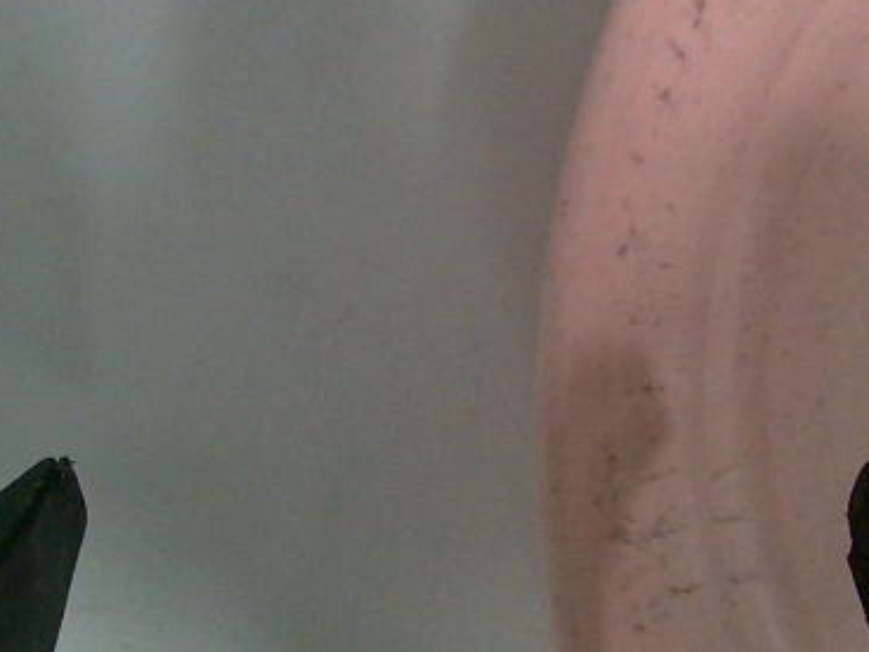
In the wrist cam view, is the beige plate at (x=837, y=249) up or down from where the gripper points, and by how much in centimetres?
1.1 centimeters up.

